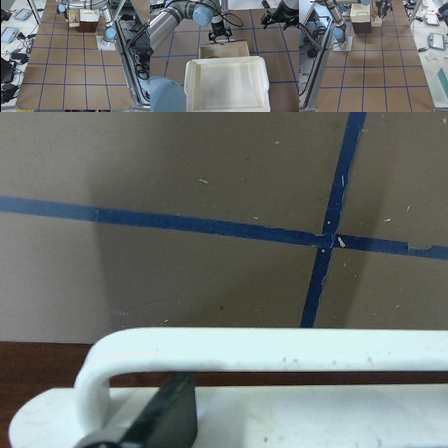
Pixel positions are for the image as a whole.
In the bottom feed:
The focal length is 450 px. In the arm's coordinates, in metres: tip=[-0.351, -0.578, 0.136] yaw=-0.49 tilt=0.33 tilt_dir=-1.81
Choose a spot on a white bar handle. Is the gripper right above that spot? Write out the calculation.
White bar handle: pixel (324, 351)
Spot straight below the gripper: (296, 219)
Error right in the image ≈ -0.002 m
Error up in the image ≈ 0.018 m, ignoring height (the point only appears below the landing spot because of the viewpoint)
Image right, in the arm's axes = (cos(yaw), sin(yaw)) = (cos(-0.49), sin(-0.49)) = (0.882, -0.471)
Image up, in the arm's axes = (-sin(yaw), cos(yaw)) = (0.471, 0.882)
Move = error right × image right + error up × image up = -0.002 × (0.882, -0.471) + 0.018 × (0.471, 0.882) = (0.007, 0.017) m
Target = tip + move = (-0.351, -0.578) + (0.007, 0.017) = (-0.344, -0.561) m
Distance to move = √(0.007² + 0.017²) = 0.018 m
Lined up (within 0.02 m)? 0.018 < 0.02, so yes
